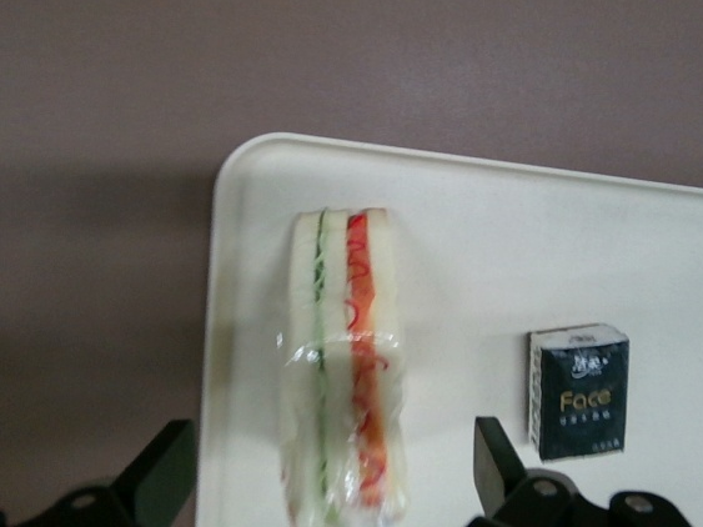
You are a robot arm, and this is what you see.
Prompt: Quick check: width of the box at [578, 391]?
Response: To grasp the box at [578, 391], the gripper must open about 5.3 cm.

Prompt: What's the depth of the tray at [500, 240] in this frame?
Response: From where the picture was taken, the tray at [500, 240] is about 28.3 cm away.

